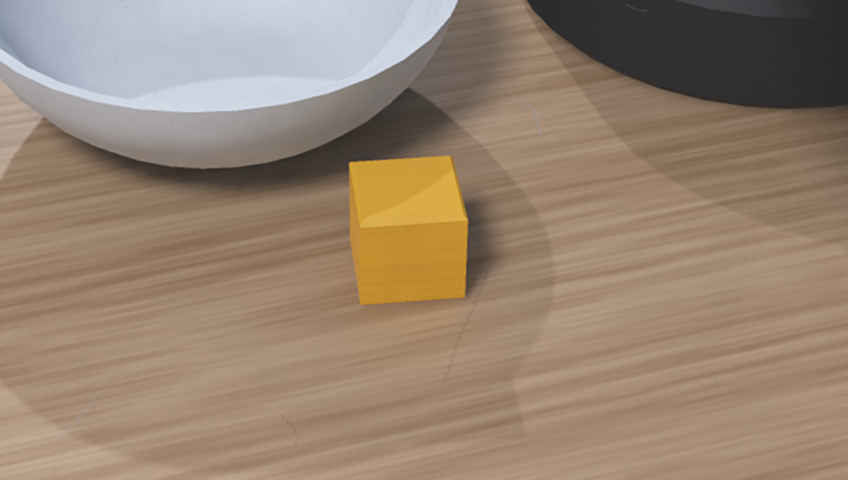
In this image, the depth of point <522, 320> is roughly 446 mm.
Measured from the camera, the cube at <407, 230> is 436 mm away.
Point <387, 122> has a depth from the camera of 506 mm.
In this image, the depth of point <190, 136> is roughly 447 mm.
